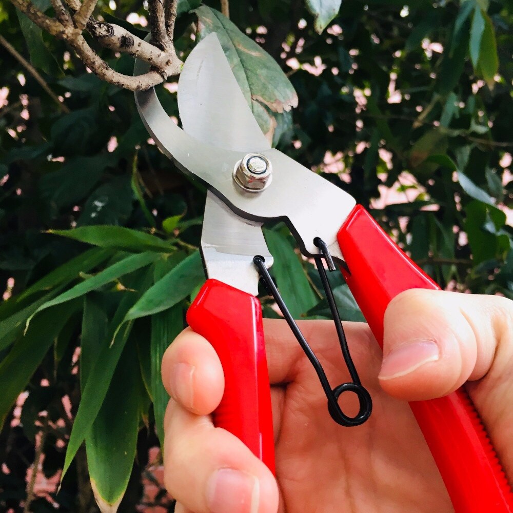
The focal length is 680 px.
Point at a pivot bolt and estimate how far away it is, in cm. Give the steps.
Position in the image: (253, 173)
Opposite edges: (240, 187), (266, 157)
Apparent size = sqrt((266 - 240)^2 + (187 - 157)^2) = 40 px
Physical size ≈ 1.3 cm
Depth = focal length * physical size / apparent size = 680 * 1.3 / 40 = 22.1 cm
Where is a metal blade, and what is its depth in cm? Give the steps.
Position in the image: (227, 135)
Opposite edges: (206, 38), (239, 289)
Apparent size = sqrt((239 - 206)^2 + (289 - 38)^2) = 253 px
Physical size ≈ 8.4 cm
Depth = focal length * physical size / apparent size = 680 * 8.4 / 253 = 22.6 cm
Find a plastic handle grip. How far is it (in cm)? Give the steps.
Position in the image: (237, 363)
Opposite edges: (217, 280), (273, 473)
Apparent size = sqrt((273 - 217)^2 + (473 - 280)^2) = 201 px
Physical size ≈ 5.9 cm
Depth = focal length * physical size / apparent size = 680 * 5.9 / 201 = 20.0 cm
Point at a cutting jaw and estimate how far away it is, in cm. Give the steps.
Position in the image: (220, 163)
Opposite edges: (134, 71), (340, 254)
Apparent size = sqrt((340 - 134)^2 + (254 - 71)^2) = 276 px
Physical size ≈ 9.1 cm
Depth = focal length * physical size / apparent size = 680 * 9.1 / 276 = 22.4 cm
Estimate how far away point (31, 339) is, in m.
0.270
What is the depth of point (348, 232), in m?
0.217
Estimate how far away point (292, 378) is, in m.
0.262
